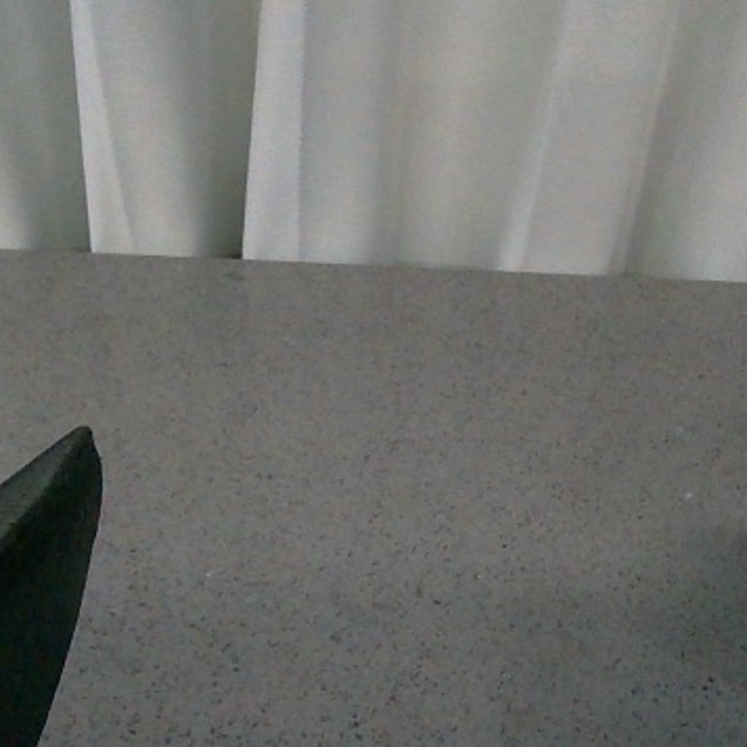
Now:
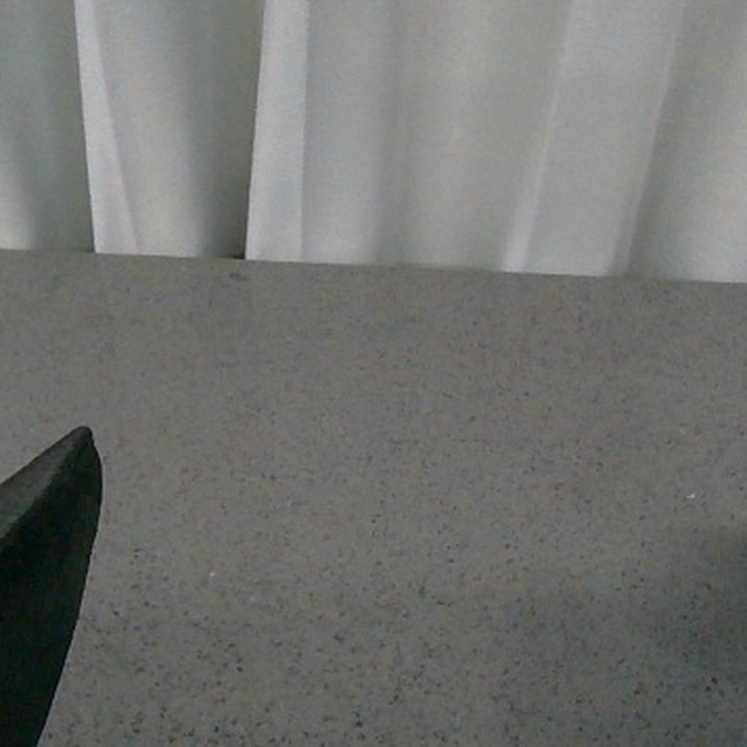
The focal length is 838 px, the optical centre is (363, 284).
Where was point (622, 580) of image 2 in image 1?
[619, 580]
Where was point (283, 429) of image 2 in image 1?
[280, 429]
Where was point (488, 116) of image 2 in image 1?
[485, 115]
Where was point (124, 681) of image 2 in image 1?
[120, 682]
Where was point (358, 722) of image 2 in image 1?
[355, 723]
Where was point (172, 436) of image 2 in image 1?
[169, 436]
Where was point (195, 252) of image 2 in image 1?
[192, 251]
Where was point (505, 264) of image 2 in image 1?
[502, 263]
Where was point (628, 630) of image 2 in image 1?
[625, 630]
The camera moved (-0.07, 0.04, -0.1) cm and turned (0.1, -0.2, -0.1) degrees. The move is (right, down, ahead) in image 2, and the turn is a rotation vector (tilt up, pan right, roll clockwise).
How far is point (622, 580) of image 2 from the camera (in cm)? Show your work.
Match in image 1: (619, 580)
Lens distortion: small
With the camera's turn undone = (619, 580) rotated by (-0.1, 0.2, 0.1) degrees = (622, 582)
Disparity in y = 582 − 580 = 2 px, too small to triangulate
Estimated depth ≈ 41.2 cm
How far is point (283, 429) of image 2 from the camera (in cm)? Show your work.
Match in image 1: (280, 429)
Lens distortion: small
With the camera's turn undone = (280, 429) rotated by (-0.1, 0.2, 0.1) degrees = (283, 430)
Disparity in y = 430 − 429 = 1 px, too small to triangulate
Estimated depth ≈ 49.8 cm
